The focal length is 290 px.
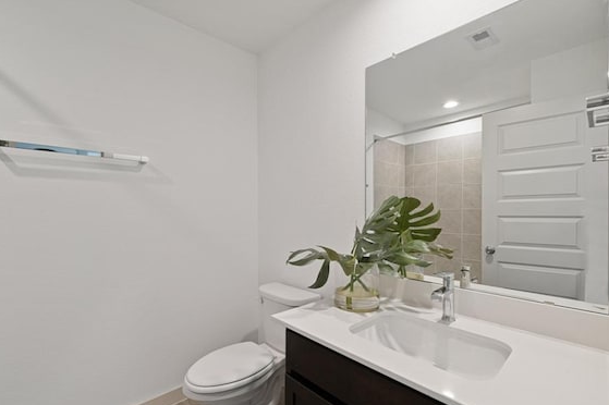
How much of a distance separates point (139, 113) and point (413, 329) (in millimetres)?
1799

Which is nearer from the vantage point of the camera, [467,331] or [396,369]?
[396,369]

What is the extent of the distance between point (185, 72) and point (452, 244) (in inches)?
71.8

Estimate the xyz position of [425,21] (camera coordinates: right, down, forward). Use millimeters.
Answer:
(523, -783, 1308)

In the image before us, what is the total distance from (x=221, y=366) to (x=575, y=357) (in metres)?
1.33

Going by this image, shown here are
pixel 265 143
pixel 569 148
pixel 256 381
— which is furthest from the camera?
pixel 265 143

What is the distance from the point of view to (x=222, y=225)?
2.03 metres

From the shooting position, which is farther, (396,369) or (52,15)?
(52,15)

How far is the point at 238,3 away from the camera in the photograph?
1714 millimetres

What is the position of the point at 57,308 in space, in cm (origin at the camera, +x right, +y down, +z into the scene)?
(-122, 53, 142)

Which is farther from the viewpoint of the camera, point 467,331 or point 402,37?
point 402,37

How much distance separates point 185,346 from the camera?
1.82m

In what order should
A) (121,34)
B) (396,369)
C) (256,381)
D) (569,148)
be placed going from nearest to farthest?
(396,369), (569,148), (256,381), (121,34)

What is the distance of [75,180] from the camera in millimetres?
1492

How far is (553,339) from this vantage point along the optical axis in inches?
36.8

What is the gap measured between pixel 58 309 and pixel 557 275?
212cm

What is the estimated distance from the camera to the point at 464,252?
1183 millimetres

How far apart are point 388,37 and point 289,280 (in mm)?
1475

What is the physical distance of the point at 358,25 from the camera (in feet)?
5.10

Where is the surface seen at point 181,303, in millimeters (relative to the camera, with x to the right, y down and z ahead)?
(-775, 637, 1817)

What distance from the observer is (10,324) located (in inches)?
51.5

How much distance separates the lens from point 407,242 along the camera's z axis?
1204 millimetres

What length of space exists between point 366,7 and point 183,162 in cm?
135
